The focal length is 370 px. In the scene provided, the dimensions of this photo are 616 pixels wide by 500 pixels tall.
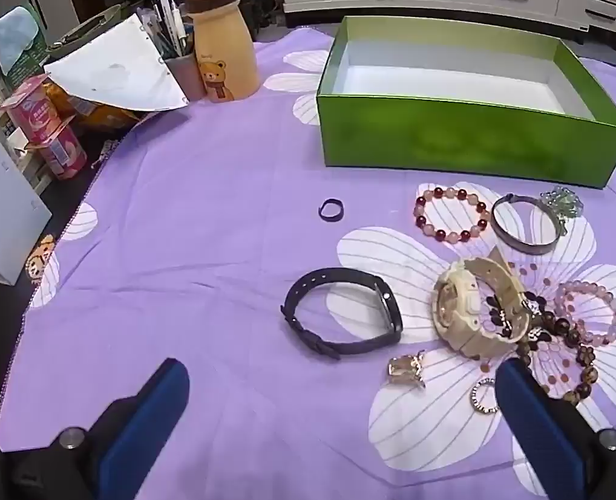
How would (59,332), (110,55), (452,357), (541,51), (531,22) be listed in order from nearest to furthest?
(452,357)
(59,332)
(541,51)
(110,55)
(531,22)

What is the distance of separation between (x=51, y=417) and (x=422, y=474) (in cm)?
26.5

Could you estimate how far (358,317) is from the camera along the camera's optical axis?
238 mm

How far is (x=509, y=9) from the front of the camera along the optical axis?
141.7 cm

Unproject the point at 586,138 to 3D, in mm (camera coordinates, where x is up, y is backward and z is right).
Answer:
(96, -237, 231)

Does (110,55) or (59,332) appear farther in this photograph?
(110,55)

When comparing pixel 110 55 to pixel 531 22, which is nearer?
pixel 110 55

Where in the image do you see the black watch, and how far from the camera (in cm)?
(340,318), 23.9 cm

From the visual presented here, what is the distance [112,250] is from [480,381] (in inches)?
12.16

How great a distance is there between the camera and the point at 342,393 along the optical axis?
209 mm

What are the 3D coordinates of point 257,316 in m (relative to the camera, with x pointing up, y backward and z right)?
(-0.045, -0.248, -0.034)

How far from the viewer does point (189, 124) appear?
0.403 m

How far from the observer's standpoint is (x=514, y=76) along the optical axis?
39.4 cm

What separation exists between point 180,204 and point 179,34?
26.7 centimetres

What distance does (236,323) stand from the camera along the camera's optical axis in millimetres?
246

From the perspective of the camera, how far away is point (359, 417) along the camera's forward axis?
0.199 m

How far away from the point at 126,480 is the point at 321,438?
148mm

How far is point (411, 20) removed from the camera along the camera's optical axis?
1.218 feet
